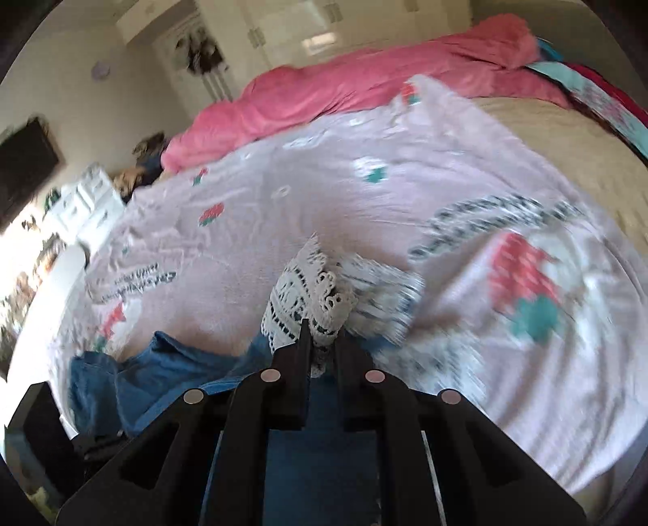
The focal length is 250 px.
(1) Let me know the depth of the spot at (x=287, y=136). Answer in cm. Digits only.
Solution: 57.4
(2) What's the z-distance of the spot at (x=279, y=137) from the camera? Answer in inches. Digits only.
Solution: 22.9
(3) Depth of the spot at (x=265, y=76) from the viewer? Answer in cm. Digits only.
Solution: 118.1
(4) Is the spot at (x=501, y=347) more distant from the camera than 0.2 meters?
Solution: Nope.
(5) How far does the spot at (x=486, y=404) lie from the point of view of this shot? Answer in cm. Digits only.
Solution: 11.6
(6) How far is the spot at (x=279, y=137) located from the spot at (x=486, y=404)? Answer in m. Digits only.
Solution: 0.666
